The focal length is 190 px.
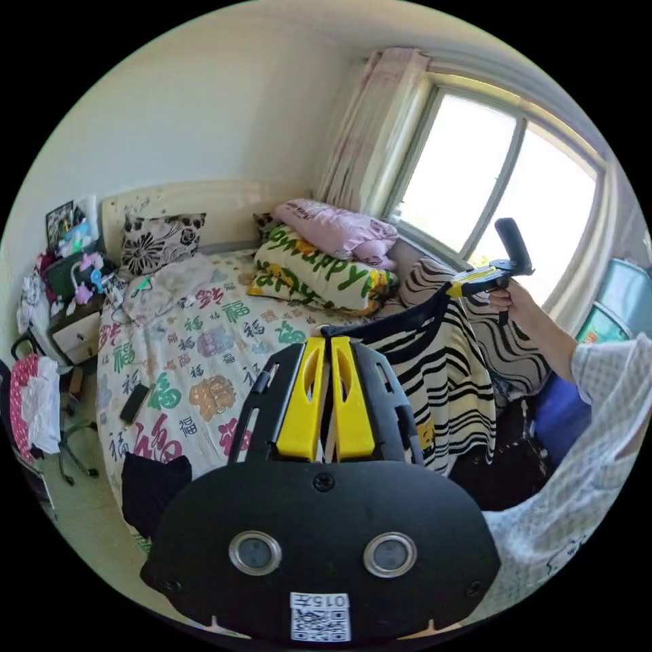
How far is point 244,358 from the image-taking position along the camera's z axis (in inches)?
34.08

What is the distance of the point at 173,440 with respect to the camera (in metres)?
0.506

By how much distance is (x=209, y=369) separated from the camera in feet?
2.512

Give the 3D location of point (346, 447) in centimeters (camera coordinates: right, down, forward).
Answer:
(0.6, 4.1, 6.1)

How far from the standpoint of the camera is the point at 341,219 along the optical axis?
3.732 ft

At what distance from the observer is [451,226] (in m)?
1.213

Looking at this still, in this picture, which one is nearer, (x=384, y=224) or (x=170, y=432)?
(x=170, y=432)

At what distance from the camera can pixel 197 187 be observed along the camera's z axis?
42.28 inches

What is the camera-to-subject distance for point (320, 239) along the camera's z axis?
1.188 metres

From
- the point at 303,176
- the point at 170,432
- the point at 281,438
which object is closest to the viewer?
the point at 281,438

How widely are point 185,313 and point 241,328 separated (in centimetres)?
38.4

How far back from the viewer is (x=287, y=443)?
6.2 centimetres

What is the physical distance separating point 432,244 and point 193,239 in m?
1.944

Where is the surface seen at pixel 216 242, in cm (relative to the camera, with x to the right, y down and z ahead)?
(-106.5, -86.1, 148.6)

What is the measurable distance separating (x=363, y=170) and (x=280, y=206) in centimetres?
77.3

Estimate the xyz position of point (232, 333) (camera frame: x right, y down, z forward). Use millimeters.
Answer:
(-518, 2, 943)

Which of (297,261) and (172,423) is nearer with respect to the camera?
(172,423)

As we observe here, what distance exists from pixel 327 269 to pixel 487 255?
1245 mm

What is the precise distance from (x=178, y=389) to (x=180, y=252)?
3.631 ft

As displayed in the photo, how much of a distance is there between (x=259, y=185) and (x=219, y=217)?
0.498 metres

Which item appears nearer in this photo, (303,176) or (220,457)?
(220,457)

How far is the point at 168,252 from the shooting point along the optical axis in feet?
3.443

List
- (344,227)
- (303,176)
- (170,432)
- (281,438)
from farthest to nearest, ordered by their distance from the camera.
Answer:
(303,176)
(344,227)
(170,432)
(281,438)
